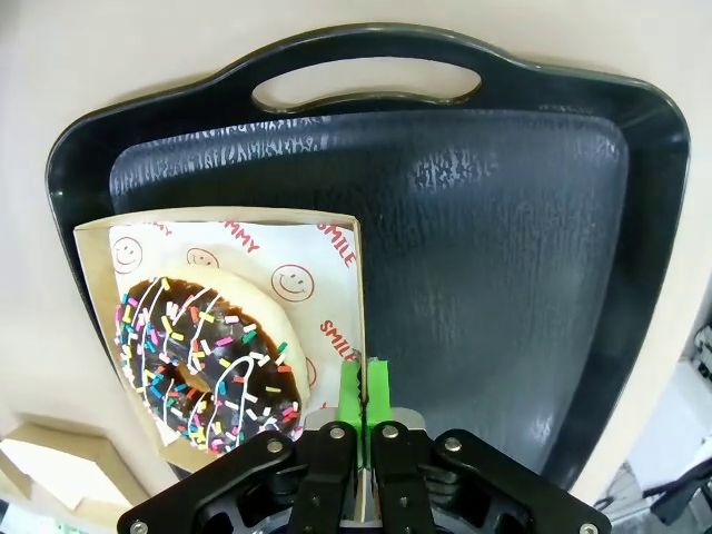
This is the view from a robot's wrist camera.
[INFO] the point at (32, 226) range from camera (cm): 16.8
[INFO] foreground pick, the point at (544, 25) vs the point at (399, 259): point at (544, 25)
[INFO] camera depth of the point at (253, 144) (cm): 15.4
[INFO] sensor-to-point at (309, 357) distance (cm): 15.8
